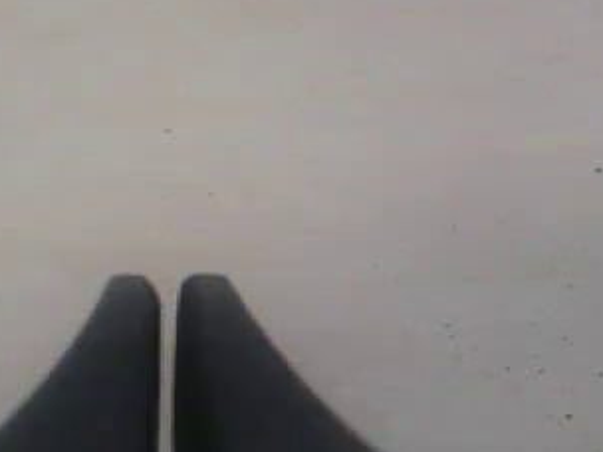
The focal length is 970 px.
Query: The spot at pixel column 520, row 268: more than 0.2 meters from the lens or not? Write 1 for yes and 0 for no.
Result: 1
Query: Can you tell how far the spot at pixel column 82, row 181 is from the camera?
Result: 0.460 meters
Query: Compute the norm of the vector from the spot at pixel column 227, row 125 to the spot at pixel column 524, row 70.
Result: 0.176 meters
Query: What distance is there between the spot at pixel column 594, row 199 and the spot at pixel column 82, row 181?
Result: 0.236 meters
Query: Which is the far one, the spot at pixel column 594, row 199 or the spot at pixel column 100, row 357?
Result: The spot at pixel column 594, row 199
